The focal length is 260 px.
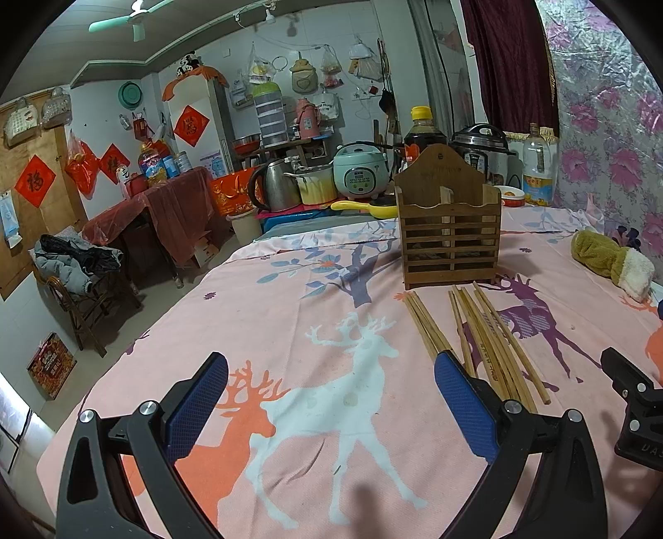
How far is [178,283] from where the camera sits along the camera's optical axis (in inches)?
65.23

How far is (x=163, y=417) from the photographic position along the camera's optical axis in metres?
0.061

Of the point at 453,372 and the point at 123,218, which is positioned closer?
the point at 453,372

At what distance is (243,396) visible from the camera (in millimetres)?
218

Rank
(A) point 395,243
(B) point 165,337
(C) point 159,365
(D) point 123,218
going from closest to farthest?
(C) point 159,365 → (B) point 165,337 → (A) point 395,243 → (D) point 123,218

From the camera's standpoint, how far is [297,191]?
3.376 feet

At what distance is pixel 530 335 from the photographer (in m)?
0.215

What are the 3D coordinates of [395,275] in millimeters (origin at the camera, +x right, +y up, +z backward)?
(97, 12, -390)

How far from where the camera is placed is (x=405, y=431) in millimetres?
166

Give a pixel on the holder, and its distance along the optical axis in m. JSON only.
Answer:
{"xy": [449, 224], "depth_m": 0.305}

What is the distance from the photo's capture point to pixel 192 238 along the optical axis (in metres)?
1.699

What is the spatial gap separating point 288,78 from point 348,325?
2528 millimetres

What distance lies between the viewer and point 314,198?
3.286 ft

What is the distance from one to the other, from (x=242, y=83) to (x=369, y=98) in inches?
49.55

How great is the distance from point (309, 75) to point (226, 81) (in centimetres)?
87.1

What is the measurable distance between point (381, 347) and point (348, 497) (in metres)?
0.157

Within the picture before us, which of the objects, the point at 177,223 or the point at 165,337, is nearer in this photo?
the point at 165,337

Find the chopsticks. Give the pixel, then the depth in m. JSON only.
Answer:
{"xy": [484, 335], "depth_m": 0.233}

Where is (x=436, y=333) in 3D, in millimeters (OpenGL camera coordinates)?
(113, -55, -257)
